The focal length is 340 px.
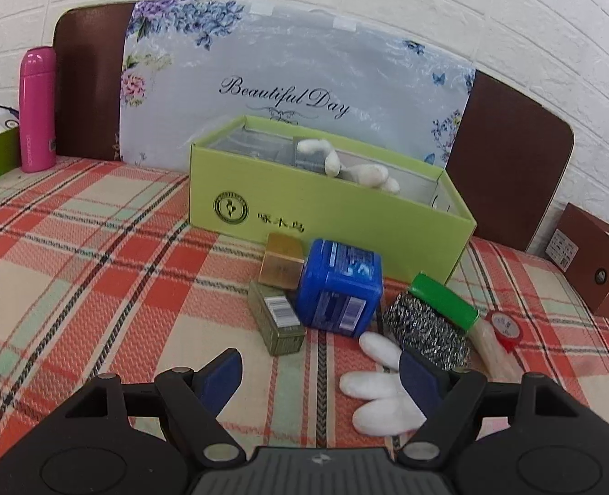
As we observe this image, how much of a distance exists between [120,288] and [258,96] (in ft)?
0.983

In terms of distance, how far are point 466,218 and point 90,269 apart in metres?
0.357

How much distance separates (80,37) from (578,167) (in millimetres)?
853

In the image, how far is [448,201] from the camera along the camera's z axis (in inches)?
14.45

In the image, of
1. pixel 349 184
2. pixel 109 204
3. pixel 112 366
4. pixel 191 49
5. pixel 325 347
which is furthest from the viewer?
pixel 191 49

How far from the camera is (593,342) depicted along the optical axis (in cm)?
31.7

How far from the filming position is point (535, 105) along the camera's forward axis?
386 mm

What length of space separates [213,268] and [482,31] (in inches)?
18.51

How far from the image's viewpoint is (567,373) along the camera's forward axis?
10.56 inches

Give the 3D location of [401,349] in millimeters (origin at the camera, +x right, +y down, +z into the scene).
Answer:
(75, 78, 245)

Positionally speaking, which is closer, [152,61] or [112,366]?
[112,366]

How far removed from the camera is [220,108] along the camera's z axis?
1.399 feet

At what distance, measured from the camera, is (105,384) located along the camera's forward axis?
8.1 cm

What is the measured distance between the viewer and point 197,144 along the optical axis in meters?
0.298

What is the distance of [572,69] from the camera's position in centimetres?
35.9

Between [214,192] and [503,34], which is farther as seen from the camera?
[503,34]

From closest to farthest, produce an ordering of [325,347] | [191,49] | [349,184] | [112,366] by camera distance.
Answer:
[112,366]
[325,347]
[349,184]
[191,49]

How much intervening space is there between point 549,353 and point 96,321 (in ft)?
1.446

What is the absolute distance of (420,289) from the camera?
252mm

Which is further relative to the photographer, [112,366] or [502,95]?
[502,95]

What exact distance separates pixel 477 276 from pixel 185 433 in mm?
401

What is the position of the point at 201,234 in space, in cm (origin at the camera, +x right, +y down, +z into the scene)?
(-10.4, -1.4, 33.4)

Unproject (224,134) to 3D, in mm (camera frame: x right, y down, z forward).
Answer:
(-91, -130, 366)
